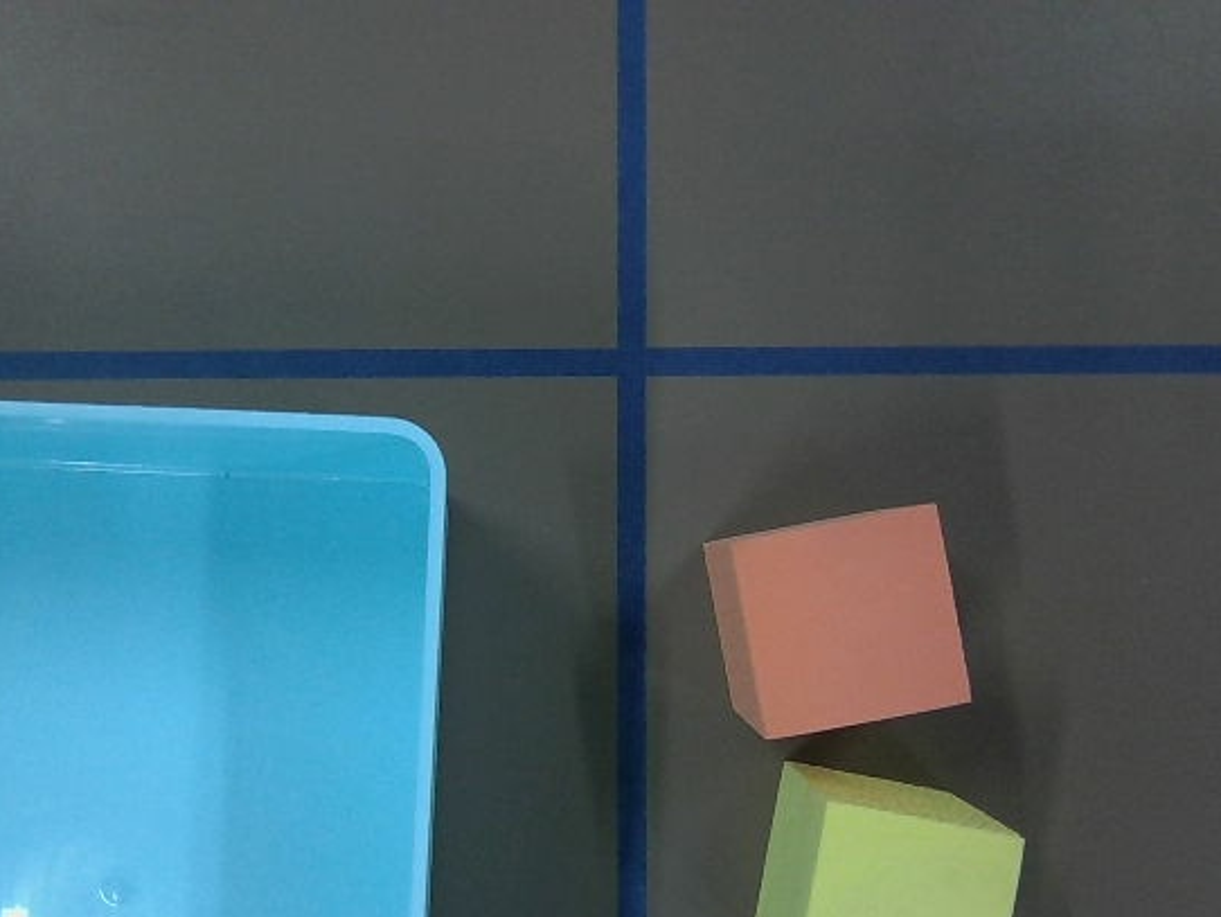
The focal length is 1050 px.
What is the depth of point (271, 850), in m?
0.377
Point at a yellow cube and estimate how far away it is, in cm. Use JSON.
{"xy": [881, 902], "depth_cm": 31.4}
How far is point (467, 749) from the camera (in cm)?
37.7
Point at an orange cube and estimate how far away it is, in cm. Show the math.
Location: (839, 616)
Edges: (820, 522), (856, 724)
Span in the image = √((856 - 820)² + (724 - 522)²) = 205 px
True span ≈ 6.2 cm
Distance from the camera = focal length · true span / span in the image = 1050 · 6.2 / 205 = 31.8 cm
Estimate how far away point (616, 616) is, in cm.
37.5
